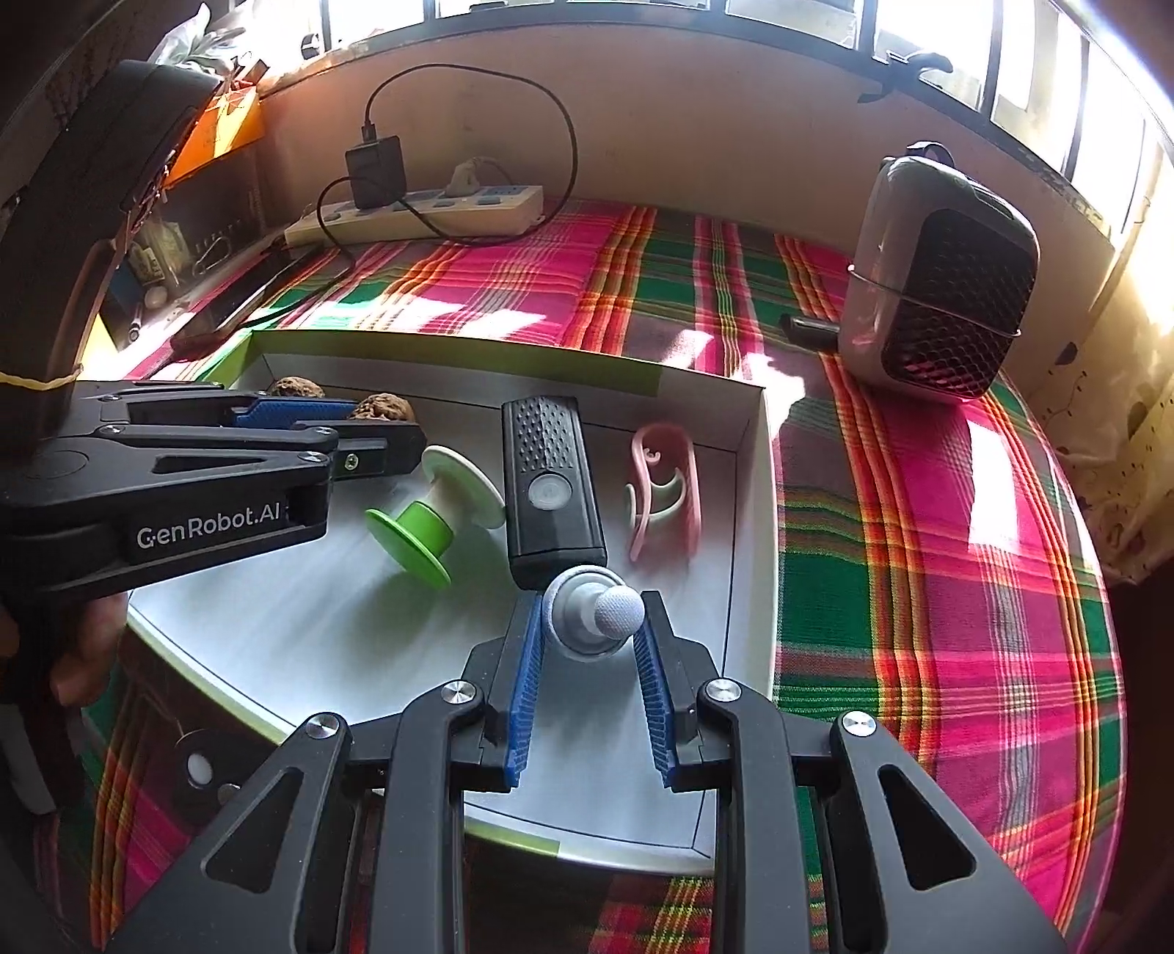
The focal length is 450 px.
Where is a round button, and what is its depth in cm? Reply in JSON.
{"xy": [548, 492], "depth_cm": 13.2}
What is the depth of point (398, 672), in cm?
11.9
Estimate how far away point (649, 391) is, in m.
0.159
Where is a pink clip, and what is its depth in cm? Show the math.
Position in the image: (662, 488)
Opposite edges: (627, 493), (698, 490)
Apparent size = √((698 − 627)² + (493 − 490)²) = 71 px
Real size ≈ 2.3 cm
Depth = focal length × real size ÷ apparent size = 450 × 2.3 ÷ 71 = 14.6 cm
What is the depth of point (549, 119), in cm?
32.0
